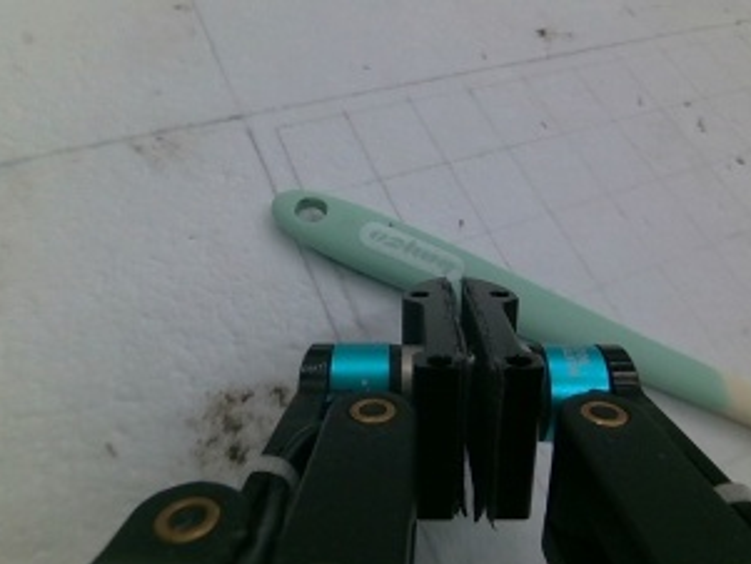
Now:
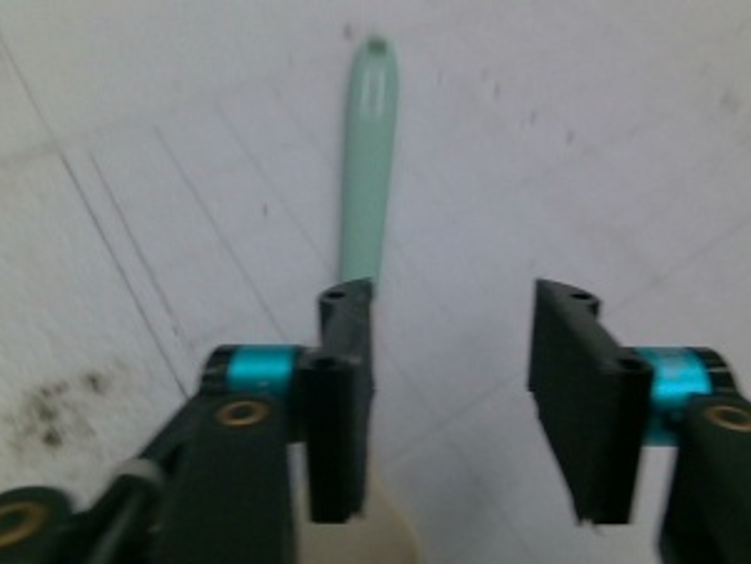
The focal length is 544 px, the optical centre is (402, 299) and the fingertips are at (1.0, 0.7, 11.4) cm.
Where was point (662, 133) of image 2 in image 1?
out of view
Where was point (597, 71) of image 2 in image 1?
out of view
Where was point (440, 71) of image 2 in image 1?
[641, 94]
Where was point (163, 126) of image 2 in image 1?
[353, 112]
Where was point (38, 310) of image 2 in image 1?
[222, 300]
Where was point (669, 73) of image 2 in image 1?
out of view
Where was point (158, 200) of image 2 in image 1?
[347, 194]
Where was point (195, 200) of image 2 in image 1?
[386, 200]
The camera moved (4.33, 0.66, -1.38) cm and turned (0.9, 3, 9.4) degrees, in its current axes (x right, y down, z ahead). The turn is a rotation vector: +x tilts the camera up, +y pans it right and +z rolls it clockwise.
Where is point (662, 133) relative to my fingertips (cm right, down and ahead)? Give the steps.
In image 1: out of view, so can't triangulate
Depth: about 19.3 cm
Right of the camera = (x - centre x) * depth / focal length = (662 - 402) * 19.3 / 544 = 9.2 cm
Down from the camera = (y - centre y) * depth / focal length = (133 - 299) * 19.3 / 544 = -5.9 cm
Offset = (right, down, depth) - fingertips = (9.2, -5.9, 19.3) - (1.0, 0.7, 11.4) = (8.2, -6.6, 7.9) cm
Between the fingers? no
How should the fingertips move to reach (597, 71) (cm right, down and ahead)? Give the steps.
In image 1: out of view, so can't triangulate
Depth: about 20.8 cm
Right of the camera = (x - centre x) * depth / focal length = (597 - 402) * 20.8 / 544 = 7.5 cm
Down from the camera = (y - centre y) * depth / focal length = (71 - 299) * 20.8 / 544 = -8.7 cm
Offset = (right, down, depth) - fingertips = (7.5, -8.7, 20.8) - (1.0, 0.7, 11.4) = (6.5, -9.4, 9.4) cm
Between the fingers? no
